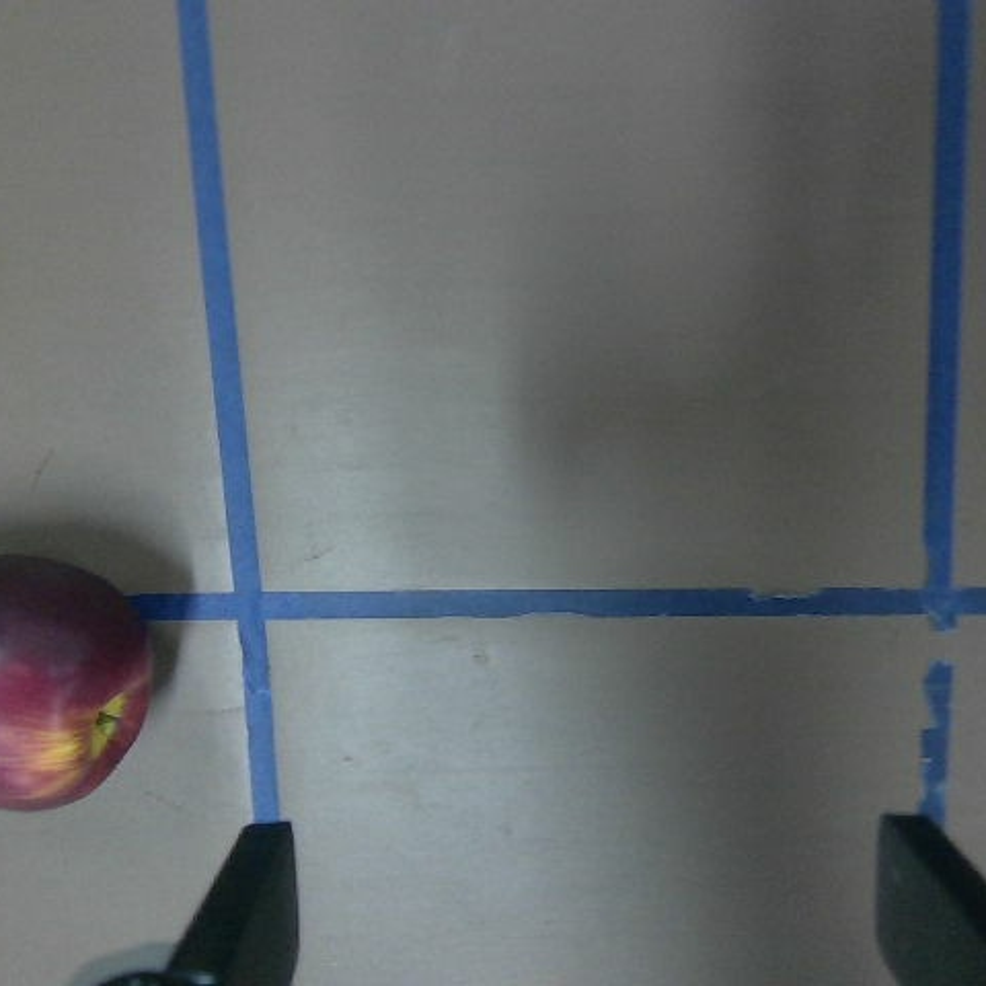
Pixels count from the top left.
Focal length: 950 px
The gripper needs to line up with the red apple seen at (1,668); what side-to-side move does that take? That's 14.8cm to the left.
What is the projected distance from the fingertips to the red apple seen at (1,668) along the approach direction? Approx. 9.4cm.
